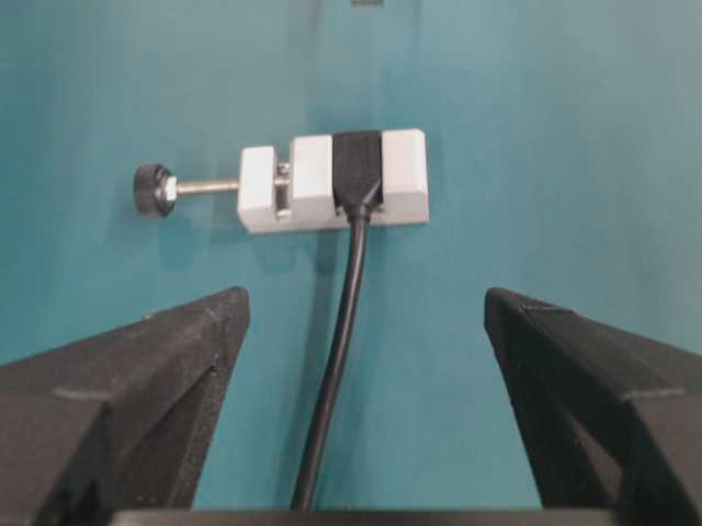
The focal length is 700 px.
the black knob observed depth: 10 inches
